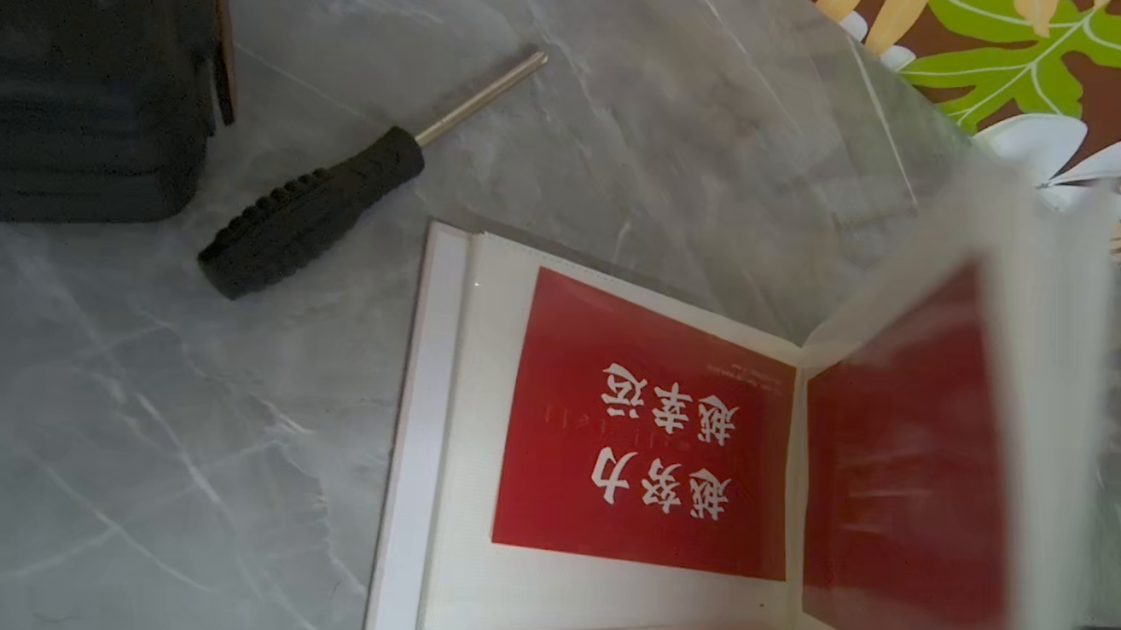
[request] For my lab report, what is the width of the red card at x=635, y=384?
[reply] The real width of the red card at x=635, y=384 is roughly 3.8 in.
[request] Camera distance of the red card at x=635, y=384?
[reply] The camera sees the red card at x=635, y=384 at a depth of 9.3 in.
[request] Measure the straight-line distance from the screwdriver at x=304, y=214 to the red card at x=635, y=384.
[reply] As the crow flies, the screwdriver at x=304, y=214 to the red card at x=635, y=384 is 5.3 in.
